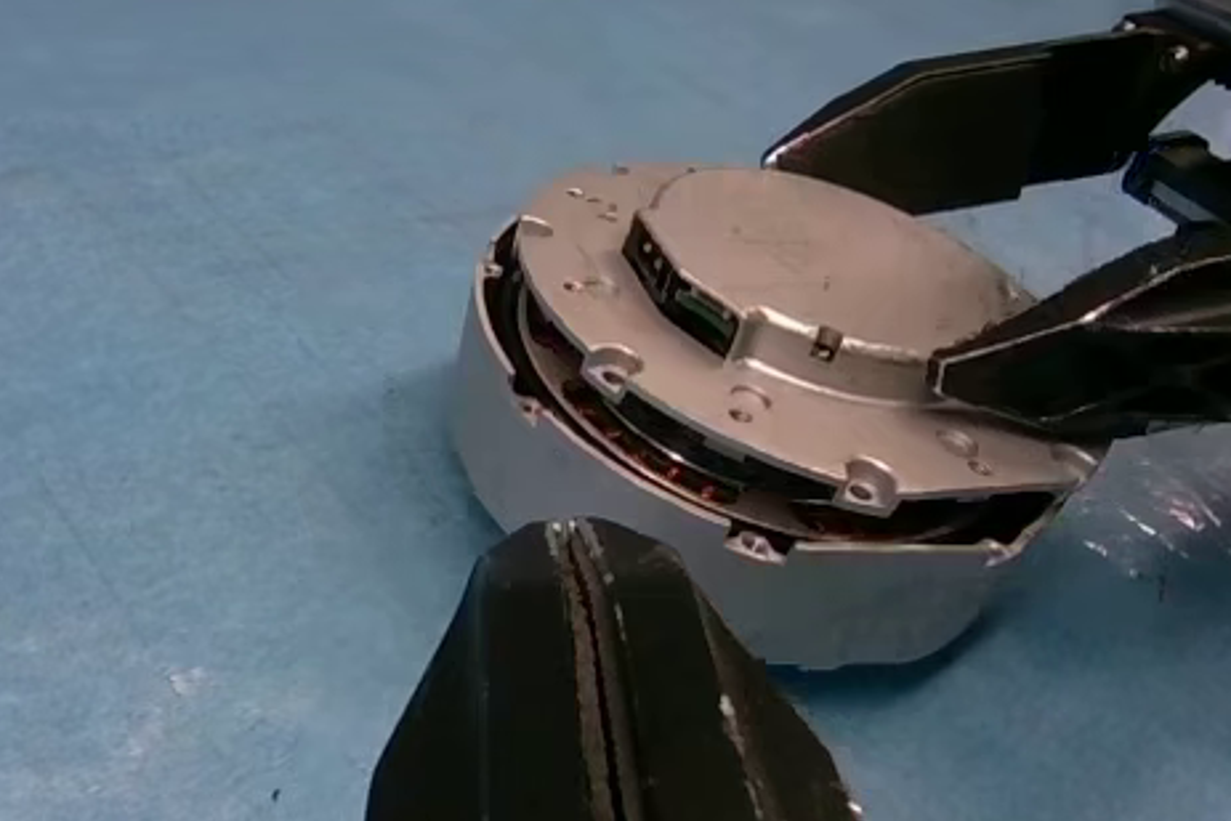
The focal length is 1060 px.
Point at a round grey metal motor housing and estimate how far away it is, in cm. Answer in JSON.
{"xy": [700, 341], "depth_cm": 14.5}
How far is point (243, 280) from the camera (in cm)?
19.7
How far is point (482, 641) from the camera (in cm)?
7.6
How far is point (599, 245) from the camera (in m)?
0.159
